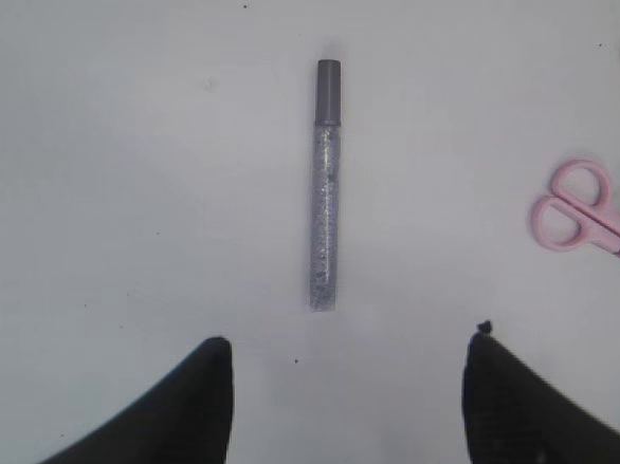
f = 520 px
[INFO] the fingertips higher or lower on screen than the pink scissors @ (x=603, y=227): lower
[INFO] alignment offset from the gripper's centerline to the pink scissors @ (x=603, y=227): 0.142m right, 0.023m down
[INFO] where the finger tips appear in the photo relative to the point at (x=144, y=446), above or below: above
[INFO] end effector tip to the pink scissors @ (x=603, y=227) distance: 0.226m
